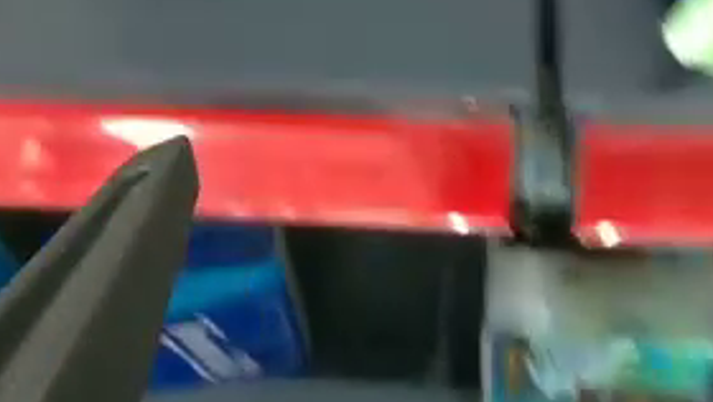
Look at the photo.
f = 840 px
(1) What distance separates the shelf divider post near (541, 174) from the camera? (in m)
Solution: About 0.276 meters.
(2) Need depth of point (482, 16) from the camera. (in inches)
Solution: 11.7 inches or so.
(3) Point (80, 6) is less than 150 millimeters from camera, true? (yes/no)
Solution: No
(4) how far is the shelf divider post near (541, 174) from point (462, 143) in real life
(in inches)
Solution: That's roughly 1.2 inches.
